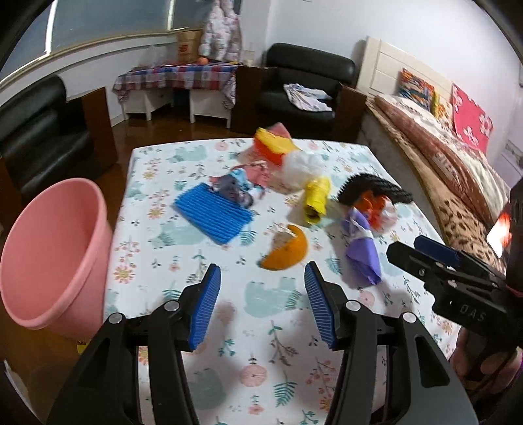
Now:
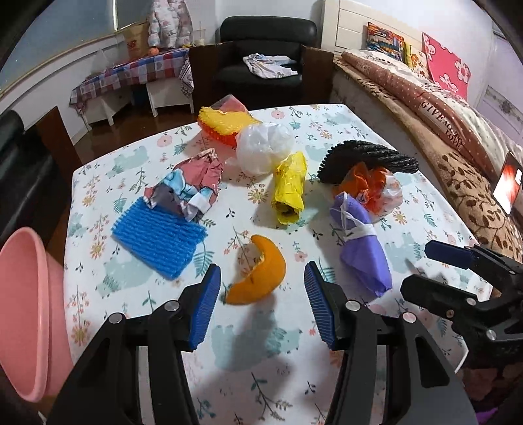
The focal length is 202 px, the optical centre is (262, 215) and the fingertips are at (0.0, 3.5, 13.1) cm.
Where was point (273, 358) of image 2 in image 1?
[289, 311]
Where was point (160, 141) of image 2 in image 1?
[217, 146]
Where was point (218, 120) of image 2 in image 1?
[271, 141]
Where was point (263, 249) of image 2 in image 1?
[296, 232]
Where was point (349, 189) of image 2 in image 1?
[358, 206]
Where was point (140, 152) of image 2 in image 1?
[199, 149]
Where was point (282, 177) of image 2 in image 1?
[313, 191]
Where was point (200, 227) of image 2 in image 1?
[249, 213]
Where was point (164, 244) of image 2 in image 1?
[220, 218]
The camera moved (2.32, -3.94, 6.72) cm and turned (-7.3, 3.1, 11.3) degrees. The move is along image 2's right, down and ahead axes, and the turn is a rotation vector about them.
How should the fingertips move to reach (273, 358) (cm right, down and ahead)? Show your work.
In image 1: (289, 311)
Lens distortion: too large to triangulate
Depth ~ 11.7 cm
Right of the camera ~ 0.8 cm
Down from the camera ~ 10.2 cm
Offset = (right, down, depth) - fingertips = (0.8, 10.2, 11.7) - (0.0, 3.5, 13.1) = (0.8, 6.7, -1.4) cm
Would the fingertips close on that exact spot? no
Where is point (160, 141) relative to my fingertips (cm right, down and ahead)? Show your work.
In image 1: (217, 146)
Lens distortion: too large to triangulate
Depth ~ 25.1 cm
Right of the camera ~ -14.8 cm
Down from the camera ~ -10.7 cm
Offset = (right, down, depth) - fingertips = (-14.8, -10.7, 25.1) - (0.0, 3.5, 13.1) = (-14.8, -14.2, 12.0) cm
Would the fingertips close on that exact spot? no
